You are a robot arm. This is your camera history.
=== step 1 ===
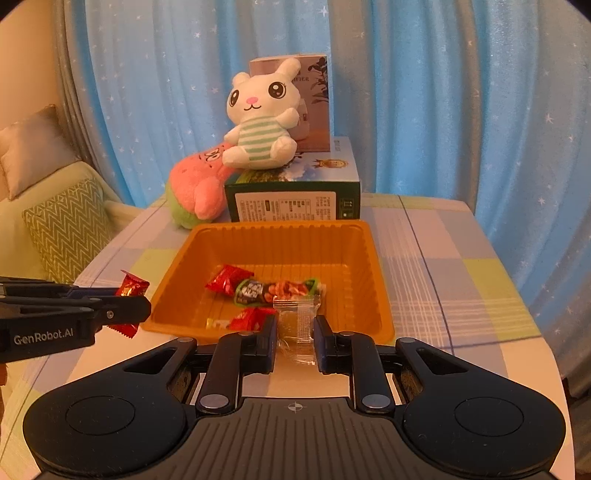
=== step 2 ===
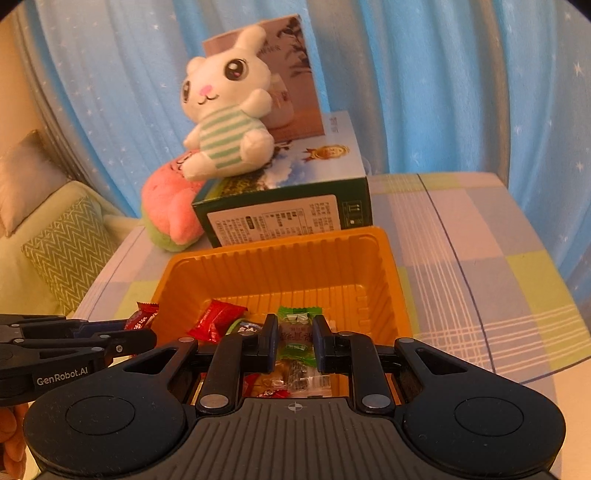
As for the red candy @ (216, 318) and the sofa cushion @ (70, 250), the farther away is the sofa cushion.
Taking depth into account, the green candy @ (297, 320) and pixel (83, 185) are 1.405 m apart.
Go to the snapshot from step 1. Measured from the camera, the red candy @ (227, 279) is 0.370 m away.
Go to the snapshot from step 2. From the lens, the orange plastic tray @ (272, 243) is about 0.313 m away.
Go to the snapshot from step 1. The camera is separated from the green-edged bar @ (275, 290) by 0.338 m.
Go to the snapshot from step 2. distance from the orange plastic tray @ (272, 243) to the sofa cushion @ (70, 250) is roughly 1.035 m
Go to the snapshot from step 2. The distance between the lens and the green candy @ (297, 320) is 0.139 m.
